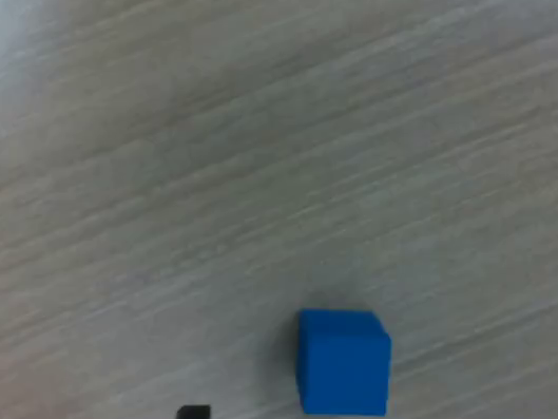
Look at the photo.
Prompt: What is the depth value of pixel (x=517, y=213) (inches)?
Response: About 8.6 inches.

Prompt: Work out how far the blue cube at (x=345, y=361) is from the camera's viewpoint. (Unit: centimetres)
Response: About 19.6 centimetres.

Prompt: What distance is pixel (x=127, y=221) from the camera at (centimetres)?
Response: About 20.9 centimetres.

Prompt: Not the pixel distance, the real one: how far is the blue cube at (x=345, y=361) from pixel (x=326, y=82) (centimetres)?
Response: About 8.7 centimetres.

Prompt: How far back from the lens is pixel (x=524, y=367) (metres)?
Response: About 0.231 metres.

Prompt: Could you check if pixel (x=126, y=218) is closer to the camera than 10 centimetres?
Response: No.

